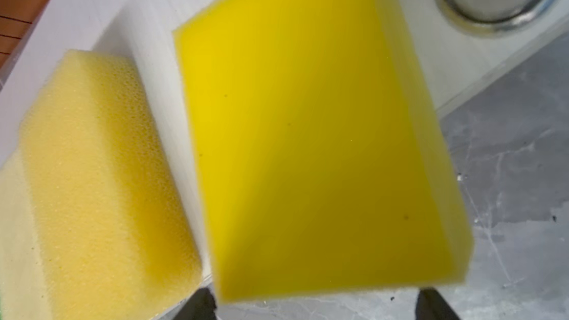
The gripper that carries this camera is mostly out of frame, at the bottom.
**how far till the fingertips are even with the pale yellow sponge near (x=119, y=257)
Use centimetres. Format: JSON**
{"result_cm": 3.1}

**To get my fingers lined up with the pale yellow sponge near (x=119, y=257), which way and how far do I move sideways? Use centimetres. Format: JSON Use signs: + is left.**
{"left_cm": 7.1}

